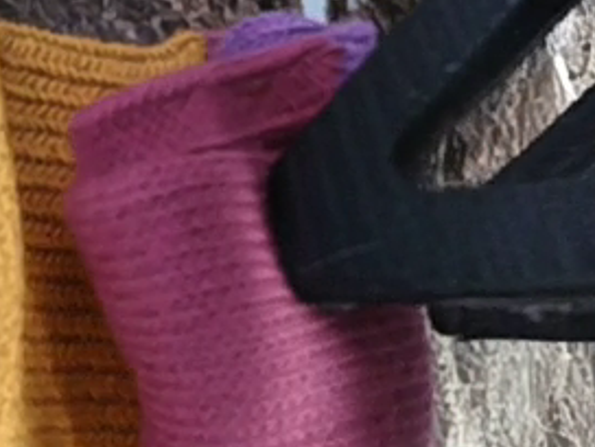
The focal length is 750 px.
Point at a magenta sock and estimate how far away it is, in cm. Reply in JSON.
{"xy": [283, 413], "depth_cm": 6.7}
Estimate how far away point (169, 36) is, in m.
0.101
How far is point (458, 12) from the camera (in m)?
0.069
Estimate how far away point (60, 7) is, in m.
0.092
